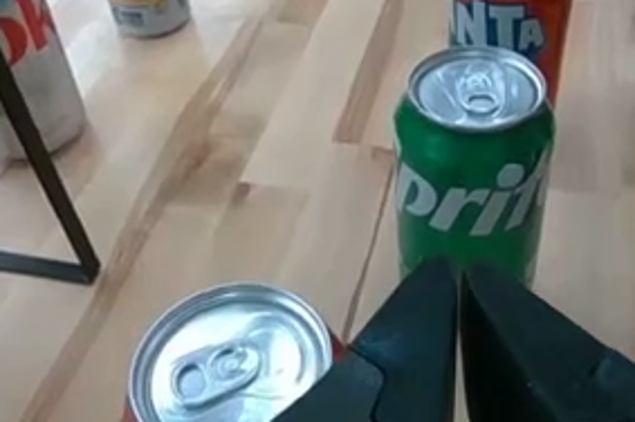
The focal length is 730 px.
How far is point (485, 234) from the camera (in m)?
0.295
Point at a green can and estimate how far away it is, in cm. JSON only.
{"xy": [476, 156], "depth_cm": 27.2}
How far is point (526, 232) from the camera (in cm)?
30.8
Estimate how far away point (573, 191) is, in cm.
41.3
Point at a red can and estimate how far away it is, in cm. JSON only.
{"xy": [227, 373], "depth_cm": 19.3}
